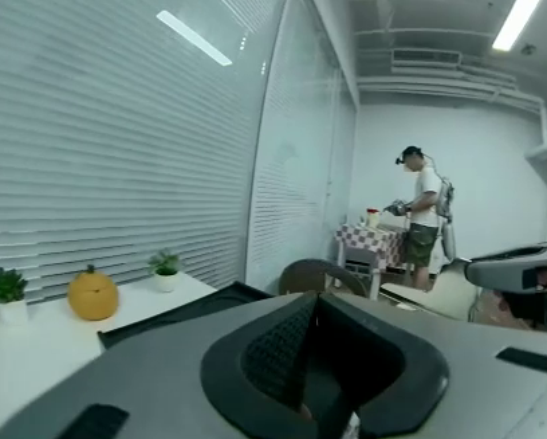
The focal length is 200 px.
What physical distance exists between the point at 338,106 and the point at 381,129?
1261 millimetres

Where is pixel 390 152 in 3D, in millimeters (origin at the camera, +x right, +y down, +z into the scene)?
(1669, -957, 2481)

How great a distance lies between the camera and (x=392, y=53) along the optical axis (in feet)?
5.96

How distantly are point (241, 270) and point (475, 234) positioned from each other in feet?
9.91

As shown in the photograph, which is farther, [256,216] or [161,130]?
[256,216]

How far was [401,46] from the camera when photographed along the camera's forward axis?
1968 millimetres

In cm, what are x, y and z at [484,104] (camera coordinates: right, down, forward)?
(308.0, -168.2, 170.1)

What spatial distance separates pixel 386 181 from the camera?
2523mm

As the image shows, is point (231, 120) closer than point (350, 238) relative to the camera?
Yes

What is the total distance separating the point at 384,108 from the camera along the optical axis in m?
2.49

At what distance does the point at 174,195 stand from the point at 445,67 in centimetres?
335.6

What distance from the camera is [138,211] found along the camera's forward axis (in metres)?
0.46

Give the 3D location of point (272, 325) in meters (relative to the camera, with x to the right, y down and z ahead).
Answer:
(-0.001, 0.043, 0.078)

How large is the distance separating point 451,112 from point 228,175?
10.880ft

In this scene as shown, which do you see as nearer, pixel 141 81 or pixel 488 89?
pixel 141 81

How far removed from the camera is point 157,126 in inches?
18.02

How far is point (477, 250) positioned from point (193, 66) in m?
3.42

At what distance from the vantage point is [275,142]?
2.977 feet

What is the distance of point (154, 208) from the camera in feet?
1.64

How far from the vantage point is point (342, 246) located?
225.6 cm

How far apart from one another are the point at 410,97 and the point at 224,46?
122.14 inches

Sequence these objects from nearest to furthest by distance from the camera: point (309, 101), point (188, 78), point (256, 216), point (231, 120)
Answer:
point (188, 78)
point (231, 120)
point (256, 216)
point (309, 101)

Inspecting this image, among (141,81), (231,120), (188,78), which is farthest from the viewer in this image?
(231,120)
